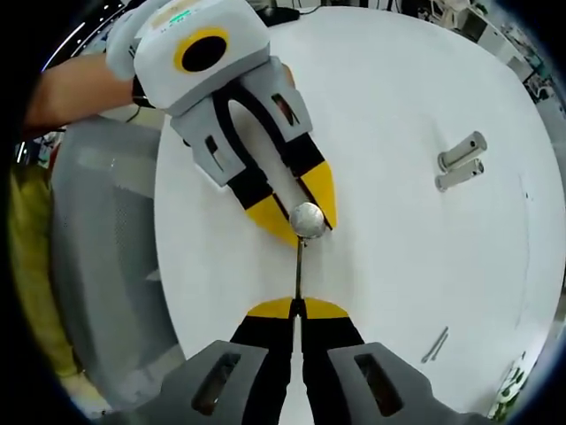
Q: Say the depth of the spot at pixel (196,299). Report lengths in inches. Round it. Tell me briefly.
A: The spot at pixel (196,299) sits about 7 in away.
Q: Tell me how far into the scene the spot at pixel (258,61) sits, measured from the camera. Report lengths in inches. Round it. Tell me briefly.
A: 3 in or so.
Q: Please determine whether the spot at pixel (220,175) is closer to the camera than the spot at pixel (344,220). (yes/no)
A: Yes.
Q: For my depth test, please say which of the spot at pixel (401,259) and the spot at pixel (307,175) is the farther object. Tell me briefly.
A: The spot at pixel (401,259) lies farther out.
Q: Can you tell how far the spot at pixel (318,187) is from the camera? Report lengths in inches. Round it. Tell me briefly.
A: About 5 in.
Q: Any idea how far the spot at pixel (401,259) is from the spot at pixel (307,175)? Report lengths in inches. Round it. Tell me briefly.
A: approx 5 in
